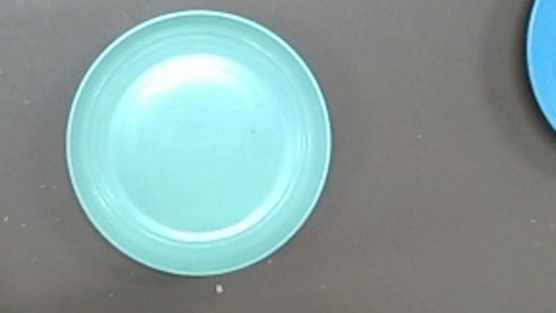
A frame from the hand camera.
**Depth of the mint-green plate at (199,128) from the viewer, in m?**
approx. 0.578 m

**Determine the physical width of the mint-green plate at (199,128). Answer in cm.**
approx. 19.7 cm

